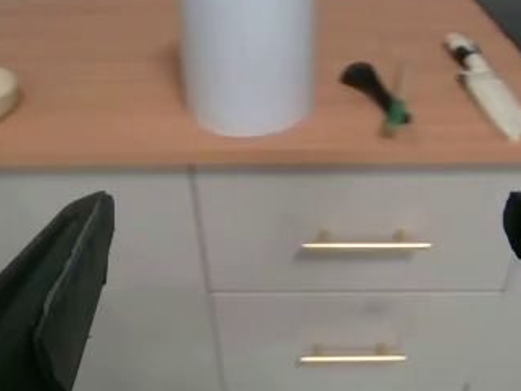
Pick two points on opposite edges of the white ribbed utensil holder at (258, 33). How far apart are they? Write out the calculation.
Actual size ~ 12.6 cm
Opposite edges: (183, 33), (313, 33)
Size in pixels = 313 - 183 = 130 px
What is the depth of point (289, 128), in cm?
54.7
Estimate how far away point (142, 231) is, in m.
0.608
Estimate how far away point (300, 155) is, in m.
0.521
